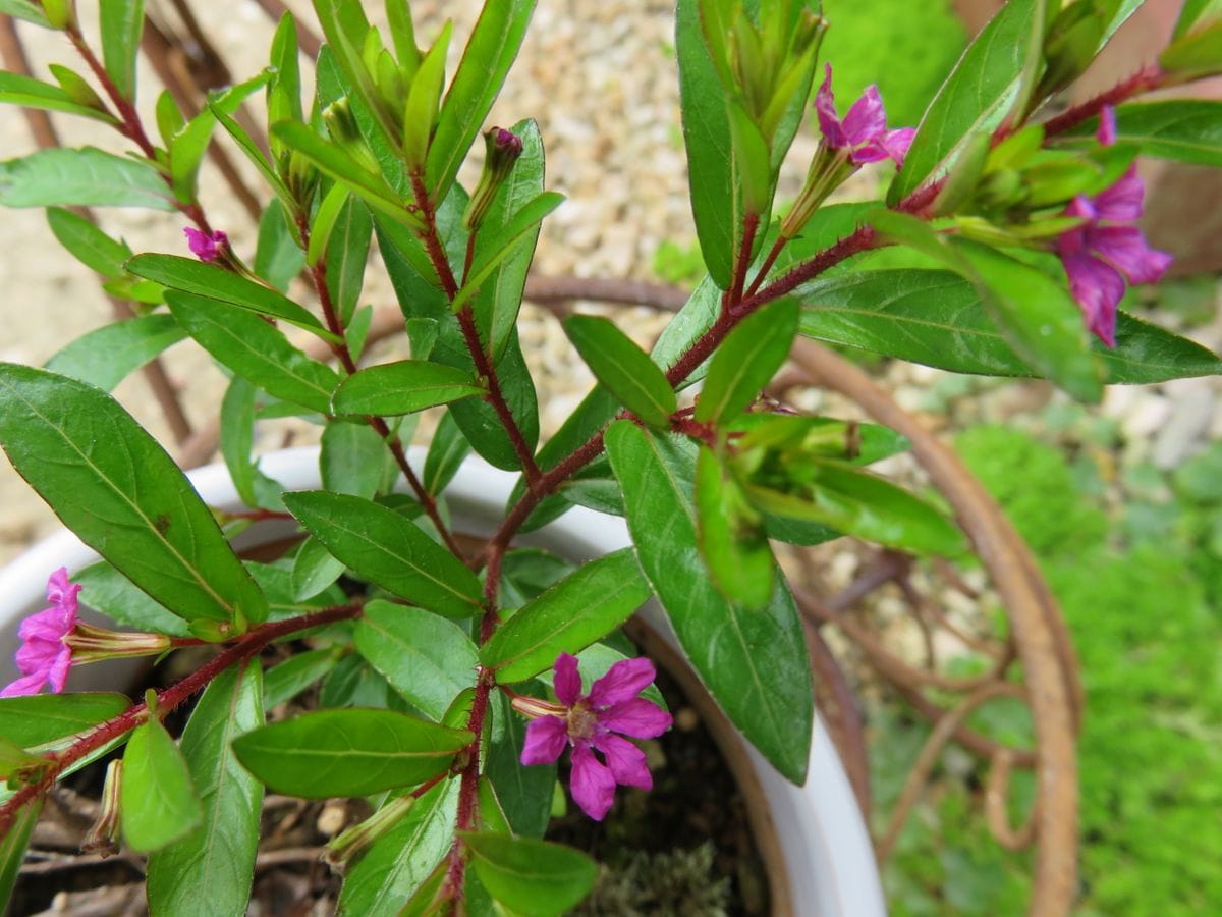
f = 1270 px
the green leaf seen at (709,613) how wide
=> 1.4 centimeters
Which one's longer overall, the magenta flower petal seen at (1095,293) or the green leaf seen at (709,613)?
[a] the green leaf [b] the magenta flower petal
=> a
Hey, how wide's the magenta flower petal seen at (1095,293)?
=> 0.5 centimeters
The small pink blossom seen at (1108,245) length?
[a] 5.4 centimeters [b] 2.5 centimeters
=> b
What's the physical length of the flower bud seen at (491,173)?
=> 1.3 centimeters
